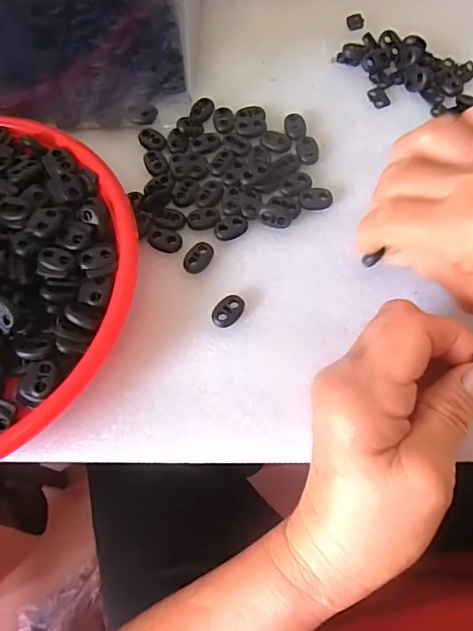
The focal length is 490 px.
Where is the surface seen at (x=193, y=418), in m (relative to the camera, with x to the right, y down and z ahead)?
(-0.024, 0.057, 0.274)

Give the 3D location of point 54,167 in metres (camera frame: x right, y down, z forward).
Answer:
(-0.114, -0.093, 0.311)

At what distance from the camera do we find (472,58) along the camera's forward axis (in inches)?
14.34

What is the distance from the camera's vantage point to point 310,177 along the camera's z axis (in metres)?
0.328

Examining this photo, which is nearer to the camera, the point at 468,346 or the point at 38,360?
the point at 468,346

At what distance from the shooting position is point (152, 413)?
27.7 cm

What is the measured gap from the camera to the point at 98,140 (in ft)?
1.136

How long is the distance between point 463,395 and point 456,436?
20mm

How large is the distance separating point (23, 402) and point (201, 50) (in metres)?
0.282

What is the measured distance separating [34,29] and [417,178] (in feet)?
1.027

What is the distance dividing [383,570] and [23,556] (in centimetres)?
97.8

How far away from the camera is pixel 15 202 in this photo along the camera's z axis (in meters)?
0.291

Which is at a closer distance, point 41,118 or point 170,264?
point 170,264

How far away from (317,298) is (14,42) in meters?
0.301

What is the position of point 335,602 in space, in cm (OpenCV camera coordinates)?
(4.3, 12.5, 21.5)

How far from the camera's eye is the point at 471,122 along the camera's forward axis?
252mm

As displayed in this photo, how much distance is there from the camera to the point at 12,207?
0.967ft

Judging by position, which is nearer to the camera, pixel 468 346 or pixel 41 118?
pixel 468 346

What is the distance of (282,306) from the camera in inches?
11.75

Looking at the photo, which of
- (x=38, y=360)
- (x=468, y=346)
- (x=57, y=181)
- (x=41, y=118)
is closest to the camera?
(x=468, y=346)

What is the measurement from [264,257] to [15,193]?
6.15 inches

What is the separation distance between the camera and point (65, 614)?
2.651ft

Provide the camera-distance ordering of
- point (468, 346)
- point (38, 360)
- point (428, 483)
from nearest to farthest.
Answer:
1. point (428, 483)
2. point (468, 346)
3. point (38, 360)
